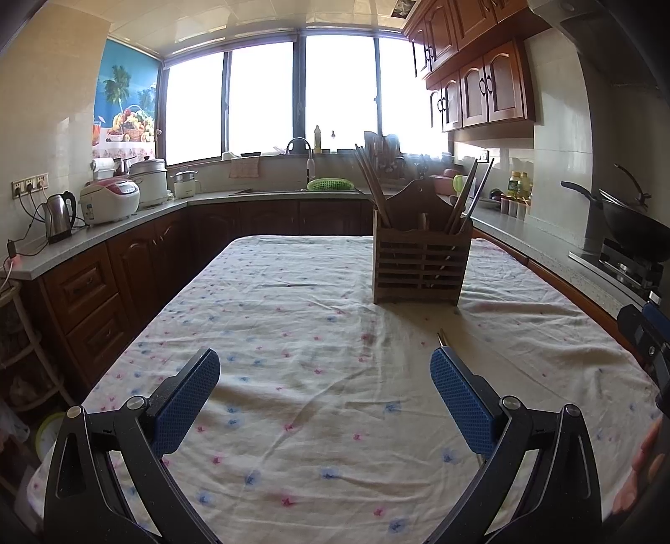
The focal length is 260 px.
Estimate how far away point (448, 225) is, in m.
0.37
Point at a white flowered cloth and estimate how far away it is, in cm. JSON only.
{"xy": [324, 435], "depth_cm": 18.1}
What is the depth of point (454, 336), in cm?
29.6
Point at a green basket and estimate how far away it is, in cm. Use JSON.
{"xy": [326, 184], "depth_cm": 146.3}
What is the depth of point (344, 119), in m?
1.83
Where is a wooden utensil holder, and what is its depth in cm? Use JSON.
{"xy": [417, 265], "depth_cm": 35.7}
